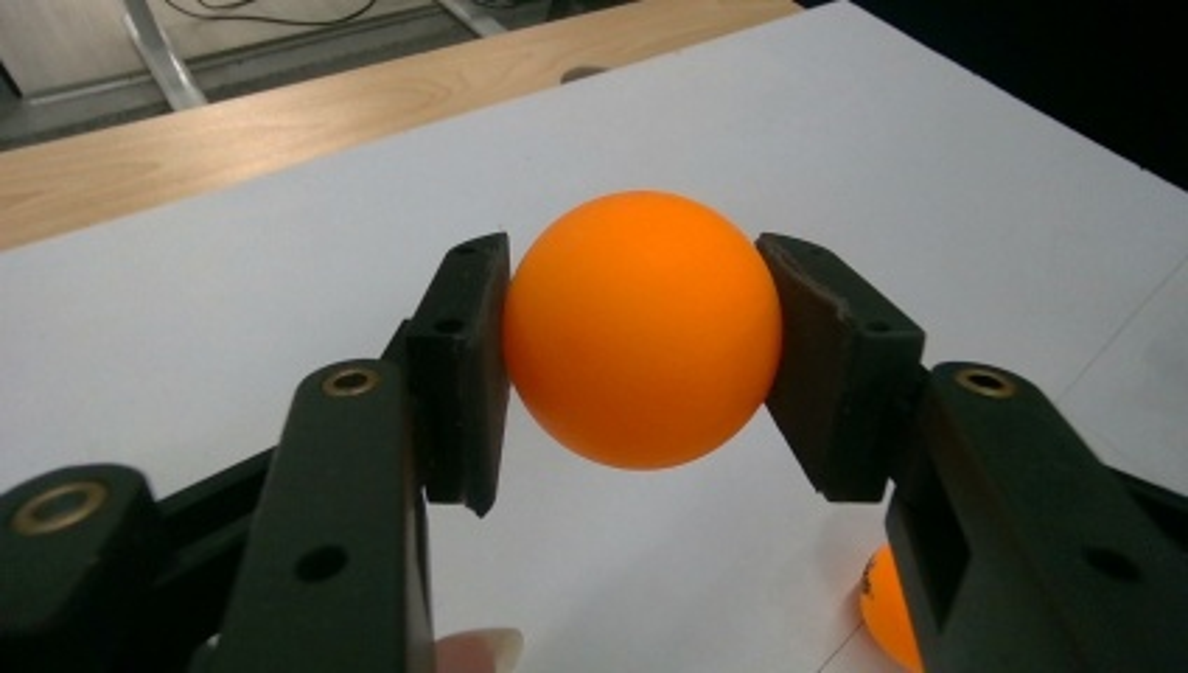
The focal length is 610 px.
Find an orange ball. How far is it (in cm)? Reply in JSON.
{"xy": [640, 315], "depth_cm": 9.0}
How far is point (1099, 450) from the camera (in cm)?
25.5
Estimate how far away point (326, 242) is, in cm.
26.6
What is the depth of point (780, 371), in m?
0.103
